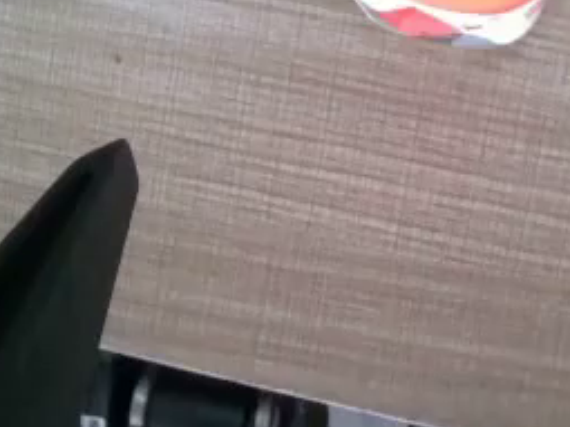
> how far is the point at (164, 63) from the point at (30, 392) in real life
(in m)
Roughly 0.205 metres.
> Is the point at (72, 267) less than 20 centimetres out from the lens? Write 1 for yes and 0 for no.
1
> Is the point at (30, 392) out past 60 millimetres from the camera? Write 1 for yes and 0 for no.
1
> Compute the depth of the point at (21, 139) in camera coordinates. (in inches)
Roughly 11.4 inches.
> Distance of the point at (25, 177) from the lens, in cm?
Roughly 29.1 centimetres.
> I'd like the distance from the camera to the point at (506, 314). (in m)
Roughly 0.254 metres.
